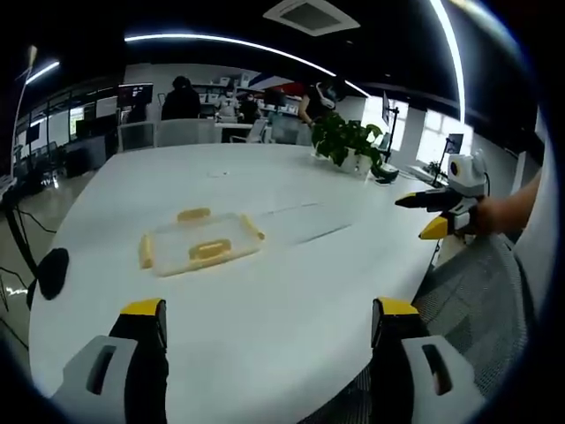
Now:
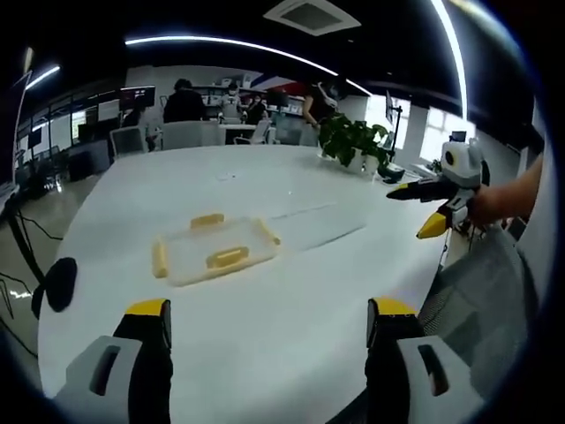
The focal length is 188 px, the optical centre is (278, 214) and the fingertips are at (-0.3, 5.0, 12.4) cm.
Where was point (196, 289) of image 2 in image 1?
[180, 279]
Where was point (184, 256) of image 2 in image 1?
[169, 248]
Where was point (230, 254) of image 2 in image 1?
[212, 247]
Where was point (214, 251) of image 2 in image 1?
[197, 243]
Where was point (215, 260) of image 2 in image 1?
[198, 251]
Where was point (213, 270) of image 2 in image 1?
[196, 262]
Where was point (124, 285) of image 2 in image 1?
[112, 275]
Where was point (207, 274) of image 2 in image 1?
[191, 265]
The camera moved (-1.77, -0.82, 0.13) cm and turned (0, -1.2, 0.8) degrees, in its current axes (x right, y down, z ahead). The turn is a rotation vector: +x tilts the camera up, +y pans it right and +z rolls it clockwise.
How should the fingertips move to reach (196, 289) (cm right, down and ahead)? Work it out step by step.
In image 1: (180, 279)
Lens distortion: too large to triangulate
Depth: about 21.0 cm
Right of the camera: about -10.4 cm
Down from the camera: about 9.6 cm
Offset = (right, down, depth) - fingertips = (-10.4, 9.6, 21.0) - (-0.3, 5.0, 12.4) = (-10.1, 4.6, 8.6) cm
Is that point where the fingertips would close? no
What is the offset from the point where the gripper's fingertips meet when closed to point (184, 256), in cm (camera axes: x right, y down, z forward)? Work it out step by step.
In image 1: (169, 248)
Lens distortion: too large to triangulate
Depth: about 25.5 cm
Right of the camera: about -14.2 cm
Down from the camera: about 6.4 cm
Offset = (right, down, depth) - fingertips = (-14.2, 6.4, 25.5) - (-0.3, 5.0, 12.4) = (-13.9, 1.4, 13.1) cm
Is that point where the fingertips would close? no
